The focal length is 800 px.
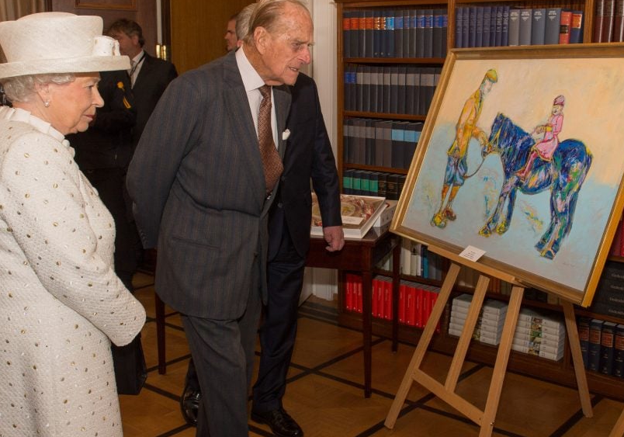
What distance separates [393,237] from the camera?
4029 mm

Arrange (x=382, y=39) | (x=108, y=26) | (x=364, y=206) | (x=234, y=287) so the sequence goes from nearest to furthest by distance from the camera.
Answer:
(x=234, y=287) → (x=364, y=206) → (x=382, y=39) → (x=108, y=26)

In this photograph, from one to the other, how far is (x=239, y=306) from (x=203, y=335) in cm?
14

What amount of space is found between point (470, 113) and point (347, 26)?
62.2 inches

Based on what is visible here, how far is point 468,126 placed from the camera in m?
3.15

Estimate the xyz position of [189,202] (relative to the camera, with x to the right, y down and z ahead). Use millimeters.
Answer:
(-370, -49, 2416)

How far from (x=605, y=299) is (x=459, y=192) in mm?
1066

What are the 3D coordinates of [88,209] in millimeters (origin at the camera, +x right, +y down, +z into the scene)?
(-498, -21, 1777)

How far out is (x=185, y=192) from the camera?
7.95ft

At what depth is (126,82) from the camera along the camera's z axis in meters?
4.85

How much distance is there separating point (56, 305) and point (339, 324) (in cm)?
311

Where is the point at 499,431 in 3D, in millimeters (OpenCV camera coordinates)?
(795, 902, 3349)

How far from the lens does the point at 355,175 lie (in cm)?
467

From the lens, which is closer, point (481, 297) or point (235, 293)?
point (235, 293)

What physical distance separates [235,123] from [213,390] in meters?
0.81

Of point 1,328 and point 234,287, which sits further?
point 234,287

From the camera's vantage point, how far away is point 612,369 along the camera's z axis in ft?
12.2

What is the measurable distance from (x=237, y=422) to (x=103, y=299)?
86 centimetres

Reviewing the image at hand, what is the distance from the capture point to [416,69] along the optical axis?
172 inches

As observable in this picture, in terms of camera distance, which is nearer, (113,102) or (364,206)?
(364,206)

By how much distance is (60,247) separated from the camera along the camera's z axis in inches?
65.1

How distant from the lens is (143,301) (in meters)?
5.17

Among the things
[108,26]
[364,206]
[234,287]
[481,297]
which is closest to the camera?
[234,287]
